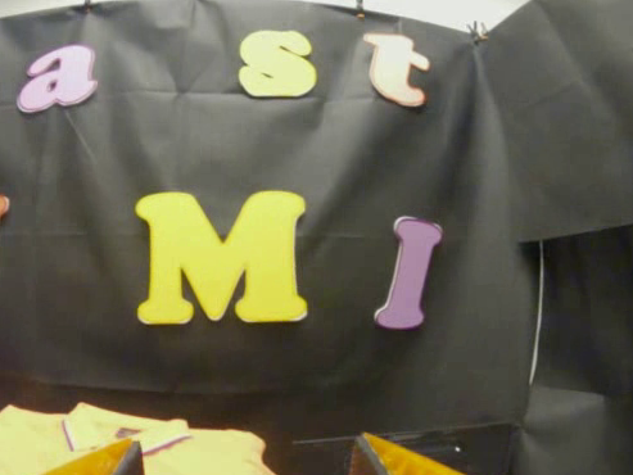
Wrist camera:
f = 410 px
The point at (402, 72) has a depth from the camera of 1038 millimeters.
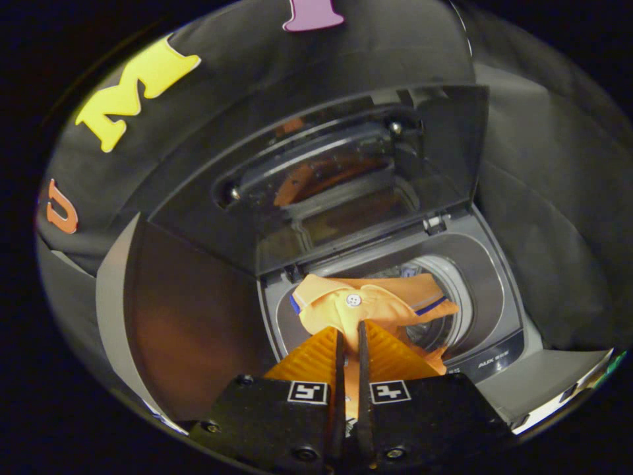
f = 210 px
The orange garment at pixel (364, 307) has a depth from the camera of 140 millimeters.
